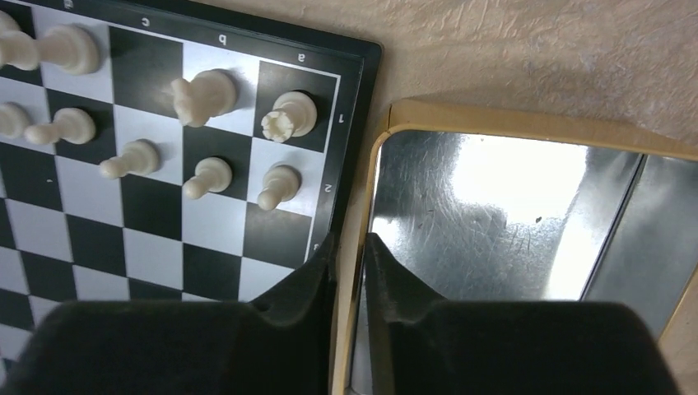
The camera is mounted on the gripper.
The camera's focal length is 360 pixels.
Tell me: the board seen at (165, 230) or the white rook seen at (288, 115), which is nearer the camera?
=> The white rook
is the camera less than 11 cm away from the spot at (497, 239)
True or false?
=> False
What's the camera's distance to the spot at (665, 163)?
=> 13.5 cm
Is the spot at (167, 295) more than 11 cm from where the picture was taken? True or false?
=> True
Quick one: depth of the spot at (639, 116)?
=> 14.7 cm
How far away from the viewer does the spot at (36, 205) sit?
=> 18.1 cm
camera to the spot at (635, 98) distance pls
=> 14.4 cm
